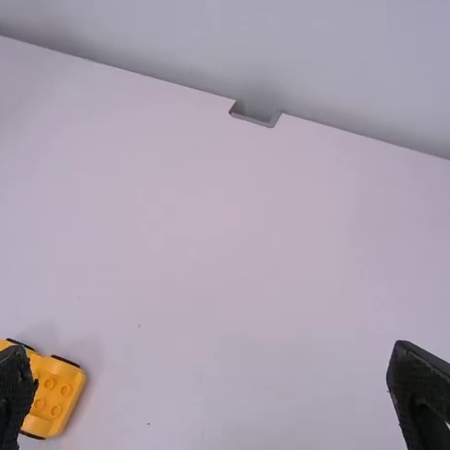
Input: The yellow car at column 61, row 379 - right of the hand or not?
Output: no
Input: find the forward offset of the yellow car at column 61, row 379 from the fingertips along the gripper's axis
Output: 5.8 in in the pointing direction.
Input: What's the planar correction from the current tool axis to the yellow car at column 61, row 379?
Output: The gripper should go 4.8 in left and 6.8 in down.
